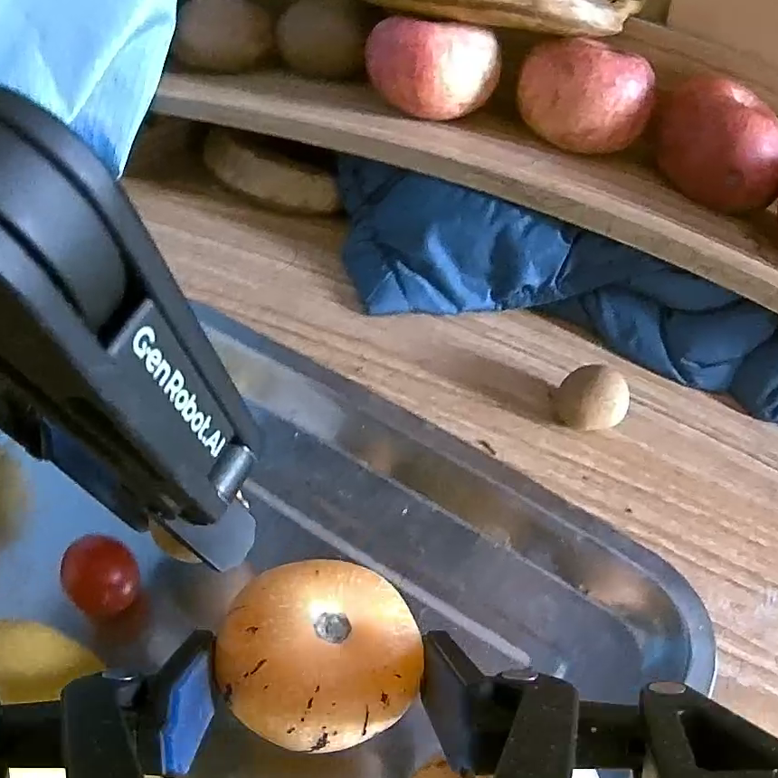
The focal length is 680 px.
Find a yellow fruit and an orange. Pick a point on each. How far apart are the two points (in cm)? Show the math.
Yellow fruit: pixel (14, 662), depth ≈ 13.6 cm
Orange: pixel (320, 658), depth ≈ 12.8 cm
Offset across the image ≈ 6.8 cm
Depth offset = 13.6 - 12.8 = 0.8 cm
Distance = √(offset across the image² + depth offset²) = √(6.8² + 0.8²) = 6.8 cm
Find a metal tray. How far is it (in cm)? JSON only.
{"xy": [628, 585], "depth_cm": 20.3}
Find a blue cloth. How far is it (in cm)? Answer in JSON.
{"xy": [583, 296], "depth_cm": 29.2}
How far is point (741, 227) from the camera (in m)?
0.251
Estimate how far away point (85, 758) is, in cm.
7.1
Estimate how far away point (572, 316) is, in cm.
30.2
